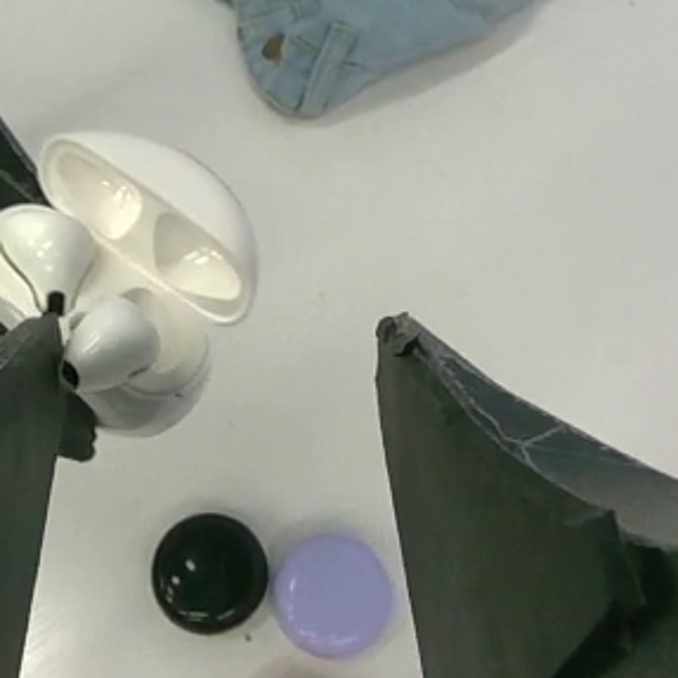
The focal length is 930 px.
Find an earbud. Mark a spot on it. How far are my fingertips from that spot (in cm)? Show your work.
Where the fingertips would meet: at (219, 334), depth ≈ 14.9 cm
Earbud: at (114, 343), depth ≈ 15.0 cm
Ahead = object depth - fingertip depth = 15.0 - 14.9 = 0.1 cm
Right of the fingertips ≈ -1.7 cm
Down from the fingertips ≈ 0.2 cm
Distance = sqrt(ahead^2 + right^2 + down^2) = sqrt(0.1^2 + (-1.7)^2 + 0.2^2) = 1.7 cm
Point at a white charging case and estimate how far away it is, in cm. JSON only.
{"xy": [171, 227], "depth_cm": 15.7}
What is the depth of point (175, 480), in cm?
41.6
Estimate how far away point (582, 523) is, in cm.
6.7
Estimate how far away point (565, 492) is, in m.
0.078
